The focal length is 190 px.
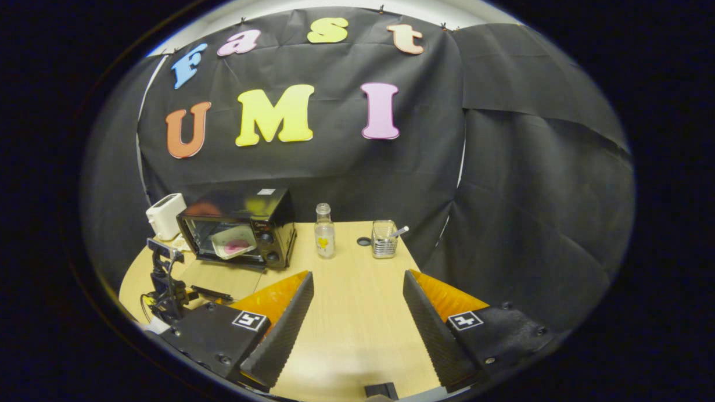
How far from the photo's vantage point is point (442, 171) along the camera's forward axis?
0.859m

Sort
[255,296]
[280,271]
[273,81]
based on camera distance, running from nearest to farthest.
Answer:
1. [255,296]
2. [280,271]
3. [273,81]

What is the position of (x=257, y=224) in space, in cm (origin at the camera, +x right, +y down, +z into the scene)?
(-24.7, 6.6, 41.3)

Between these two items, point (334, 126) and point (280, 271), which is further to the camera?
point (334, 126)

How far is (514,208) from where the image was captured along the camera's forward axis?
1.764ft

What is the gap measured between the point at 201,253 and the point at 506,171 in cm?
117.5

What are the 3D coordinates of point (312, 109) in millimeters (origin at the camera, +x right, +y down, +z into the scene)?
(-189, -442, 692)

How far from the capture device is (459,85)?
681 millimetres

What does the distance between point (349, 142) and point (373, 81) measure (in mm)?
351

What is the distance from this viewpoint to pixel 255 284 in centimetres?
41.0

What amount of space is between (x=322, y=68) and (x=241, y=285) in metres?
0.980

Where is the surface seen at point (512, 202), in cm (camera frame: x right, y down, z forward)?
(61.2, 0.4, 55.2)

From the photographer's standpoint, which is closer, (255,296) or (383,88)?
(255,296)

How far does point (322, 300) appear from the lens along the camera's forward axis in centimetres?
39.4

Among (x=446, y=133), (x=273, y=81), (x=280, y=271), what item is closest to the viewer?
(x=280, y=271)

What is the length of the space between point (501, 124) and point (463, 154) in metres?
0.305

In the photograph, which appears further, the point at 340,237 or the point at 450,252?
the point at 450,252

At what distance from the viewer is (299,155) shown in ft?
2.481

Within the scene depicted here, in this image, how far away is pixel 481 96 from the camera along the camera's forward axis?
1.947 ft

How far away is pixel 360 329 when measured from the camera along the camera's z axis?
31.7 cm

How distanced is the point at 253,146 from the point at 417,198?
83.1 cm

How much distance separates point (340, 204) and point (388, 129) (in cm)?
44.6

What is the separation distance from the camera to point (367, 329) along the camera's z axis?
317 mm
